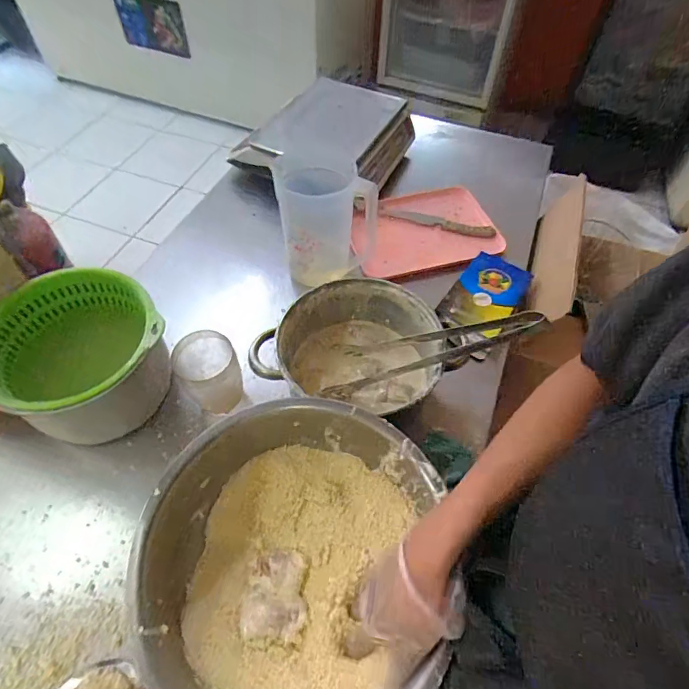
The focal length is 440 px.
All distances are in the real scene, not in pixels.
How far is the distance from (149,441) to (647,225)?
4.306 ft

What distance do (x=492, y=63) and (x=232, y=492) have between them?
2.260 meters

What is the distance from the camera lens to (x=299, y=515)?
57.4cm

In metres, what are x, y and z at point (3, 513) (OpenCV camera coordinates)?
(-0.461, 0.228, 0.601)

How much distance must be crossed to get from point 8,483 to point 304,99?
3.096 feet

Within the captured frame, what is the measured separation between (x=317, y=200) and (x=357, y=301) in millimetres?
165

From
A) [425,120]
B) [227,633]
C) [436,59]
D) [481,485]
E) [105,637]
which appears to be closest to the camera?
[481,485]

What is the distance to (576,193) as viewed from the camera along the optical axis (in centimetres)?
95.0

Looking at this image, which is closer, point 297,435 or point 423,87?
point 297,435

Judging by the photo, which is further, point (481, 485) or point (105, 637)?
point (105, 637)

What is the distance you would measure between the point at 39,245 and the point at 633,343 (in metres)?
0.846

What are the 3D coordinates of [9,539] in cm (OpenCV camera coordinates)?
(-43.9, 25.5, 58.3)

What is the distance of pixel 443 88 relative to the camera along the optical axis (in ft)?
7.277

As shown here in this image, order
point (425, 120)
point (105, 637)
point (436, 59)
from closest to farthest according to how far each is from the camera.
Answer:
point (105, 637)
point (425, 120)
point (436, 59)

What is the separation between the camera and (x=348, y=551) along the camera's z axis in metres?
0.534

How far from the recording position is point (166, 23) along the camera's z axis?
2242 millimetres

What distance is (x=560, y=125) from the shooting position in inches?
54.13

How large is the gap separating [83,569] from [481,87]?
2.475 m

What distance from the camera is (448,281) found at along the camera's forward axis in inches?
34.17

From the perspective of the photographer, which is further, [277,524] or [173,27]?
[173,27]

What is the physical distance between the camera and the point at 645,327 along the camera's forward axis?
32.7 centimetres

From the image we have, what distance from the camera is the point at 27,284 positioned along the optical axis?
0.629m

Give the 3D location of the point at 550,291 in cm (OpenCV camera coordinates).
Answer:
(40.0, -10.3, 86.4)
